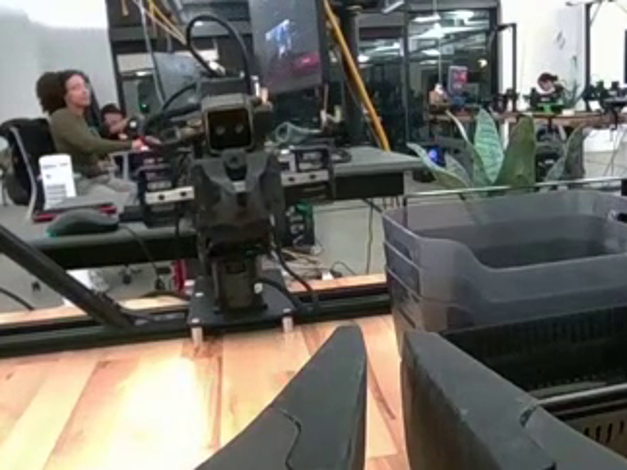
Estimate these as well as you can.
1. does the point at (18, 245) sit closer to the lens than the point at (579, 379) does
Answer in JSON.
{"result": false}
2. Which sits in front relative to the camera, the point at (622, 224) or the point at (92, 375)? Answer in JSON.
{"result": "point at (622, 224)"}
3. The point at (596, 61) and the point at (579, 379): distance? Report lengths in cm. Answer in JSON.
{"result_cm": 513.2}
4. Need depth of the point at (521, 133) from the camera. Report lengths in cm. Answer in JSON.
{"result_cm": 64.5}
